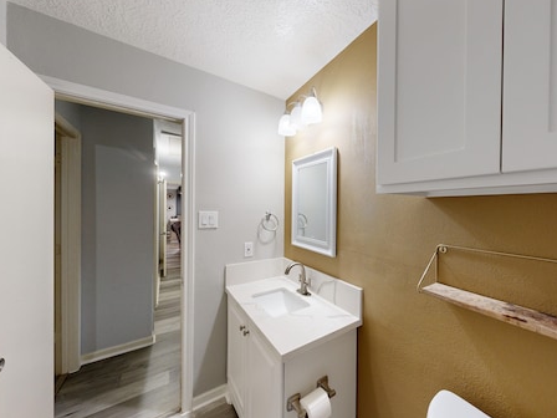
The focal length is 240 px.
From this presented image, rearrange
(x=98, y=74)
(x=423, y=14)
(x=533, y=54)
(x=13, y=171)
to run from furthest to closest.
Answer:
(x=98, y=74)
(x=13, y=171)
(x=423, y=14)
(x=533, y=54)

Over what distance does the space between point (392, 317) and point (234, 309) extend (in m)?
1.02

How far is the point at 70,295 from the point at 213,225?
1.36m

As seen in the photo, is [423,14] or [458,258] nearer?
[423,14]

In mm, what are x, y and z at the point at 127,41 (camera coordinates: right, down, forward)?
(-801, -947, 1546)

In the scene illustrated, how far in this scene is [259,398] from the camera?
1201 millimetres

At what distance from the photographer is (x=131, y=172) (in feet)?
8.27

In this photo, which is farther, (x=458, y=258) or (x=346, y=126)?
(x=346, y=126)

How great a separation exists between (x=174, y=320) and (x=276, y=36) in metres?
3.16

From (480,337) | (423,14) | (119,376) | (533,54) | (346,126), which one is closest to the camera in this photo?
(533,54)

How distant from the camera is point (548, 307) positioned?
21.1 inches

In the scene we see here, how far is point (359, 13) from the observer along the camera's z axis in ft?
3.43

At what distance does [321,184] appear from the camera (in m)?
1.49

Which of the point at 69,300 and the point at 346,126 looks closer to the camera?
the point at 346,126

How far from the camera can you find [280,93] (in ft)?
6.15

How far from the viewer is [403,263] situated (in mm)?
968

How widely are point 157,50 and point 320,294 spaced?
177 centimetres

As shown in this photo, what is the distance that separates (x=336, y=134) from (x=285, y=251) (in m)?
1.04

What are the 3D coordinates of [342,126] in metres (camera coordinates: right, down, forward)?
(0.39, -0.48, 1.32)

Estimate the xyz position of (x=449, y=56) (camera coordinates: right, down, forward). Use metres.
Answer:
(0.44, -0.39, 0.52)

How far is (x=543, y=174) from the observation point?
1.20 feet

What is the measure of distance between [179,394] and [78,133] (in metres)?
2.12

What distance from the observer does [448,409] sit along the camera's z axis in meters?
0.69
